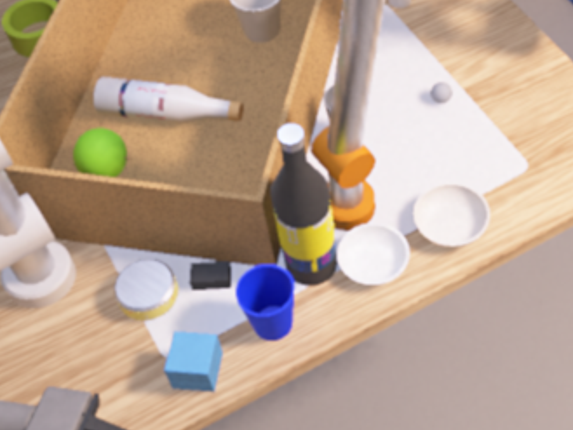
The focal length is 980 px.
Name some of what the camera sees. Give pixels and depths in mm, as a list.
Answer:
- can (147,289): 1394 mm
- cube (194,361): 1298 mm

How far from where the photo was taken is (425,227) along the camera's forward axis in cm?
143.4

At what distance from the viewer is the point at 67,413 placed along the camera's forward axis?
1.21m

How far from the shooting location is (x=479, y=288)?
2396 mm

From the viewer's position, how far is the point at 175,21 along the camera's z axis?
1.74 metres

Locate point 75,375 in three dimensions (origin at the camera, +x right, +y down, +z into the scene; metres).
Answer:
(-0.283, 0.217, 1.372)

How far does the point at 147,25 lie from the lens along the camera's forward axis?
68.44 inches

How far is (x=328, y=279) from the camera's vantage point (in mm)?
1409

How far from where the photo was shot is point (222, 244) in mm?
1408

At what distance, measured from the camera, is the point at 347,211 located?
143.3 cm
